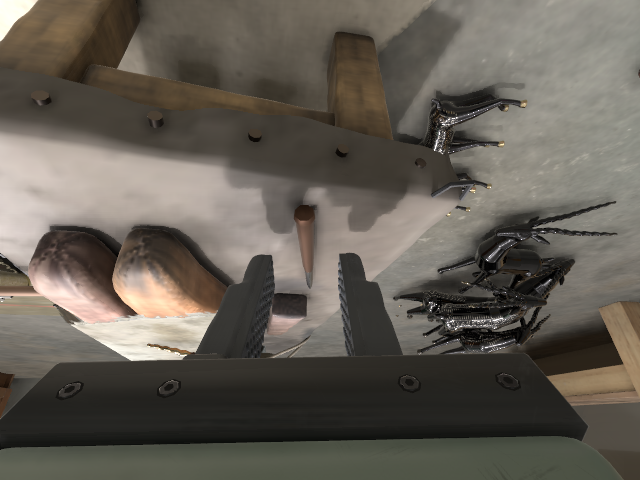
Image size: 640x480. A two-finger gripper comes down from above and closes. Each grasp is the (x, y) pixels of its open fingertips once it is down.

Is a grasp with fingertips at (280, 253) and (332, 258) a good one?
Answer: Yes

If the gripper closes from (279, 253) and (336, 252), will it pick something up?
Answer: Yes

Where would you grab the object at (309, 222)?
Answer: [[283, 254], [331, 253]]

